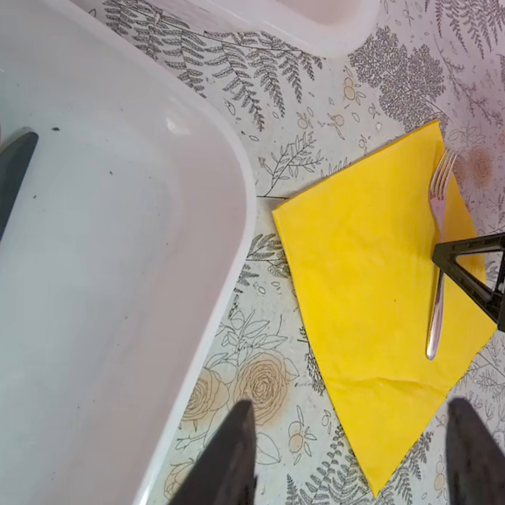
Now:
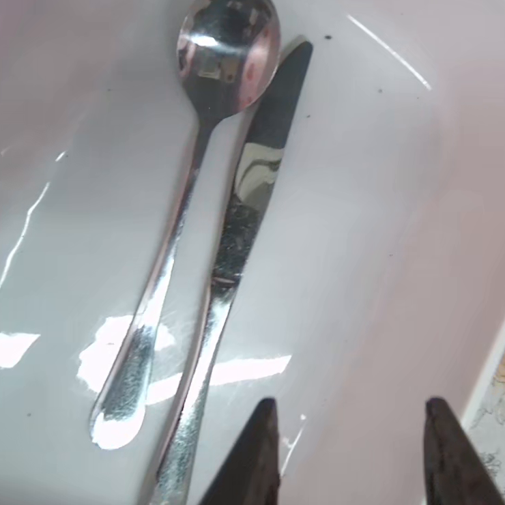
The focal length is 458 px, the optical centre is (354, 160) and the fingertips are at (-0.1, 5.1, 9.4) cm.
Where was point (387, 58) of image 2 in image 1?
[117, 145]
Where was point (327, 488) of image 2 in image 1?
out of view
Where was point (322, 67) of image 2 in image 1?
[49, 154]
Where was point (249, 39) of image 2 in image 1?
out of view
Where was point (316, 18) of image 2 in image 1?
[42, 112]
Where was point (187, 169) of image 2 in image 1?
out of view
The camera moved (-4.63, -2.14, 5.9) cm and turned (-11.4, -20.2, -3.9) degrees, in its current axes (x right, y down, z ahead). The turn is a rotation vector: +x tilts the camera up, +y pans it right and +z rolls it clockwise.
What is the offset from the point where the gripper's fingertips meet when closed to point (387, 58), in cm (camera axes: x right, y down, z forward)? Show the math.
Match in image 1: (117, 145)
Lens distortion: small
Corrected for the turn = (117, 145) rotated by (11.4, 20.2, 3.9) degrees = (297, 48)
Disparity in x = 297 - 387 = -90 px
Pixels from centre = 297 - 354 = -57 px
Depth = (focal length × move right - pixels from centre × move ahead) / disparity = (458 × (-4.63) - (-57) × 5.9) / (-90) = (-2120.54 - (-336.3)) / (-90) = -1784.24 / (-90) = 19.8 cm
Right of the camera ≈ 1.4 cm
Down from the camera ≈ -4.1 cm
Offset = (right, down, depth) - fingertips = (1.4, -4.1, 19.8) - (-0.1, 5.1, 9.4) = (1.5, -9.2, 10.4) cm
Is that point where the fingertips would close? no
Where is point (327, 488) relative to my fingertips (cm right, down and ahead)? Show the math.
Match in image 1: out of view, so can't triangulate
Depth by eye ≈ 18.2 cm
Right of the camera ≈ -1.0 cm
Down from the camera ≈ 12.2 cm
Offset = (right, down, depth) - fingertips = (-1.0, 12.2, 18.2) - (-0.1, 5.1, 9.4) = (-0.9, 7.1, 8.8) cm
Is that point where the fingertips would close? no
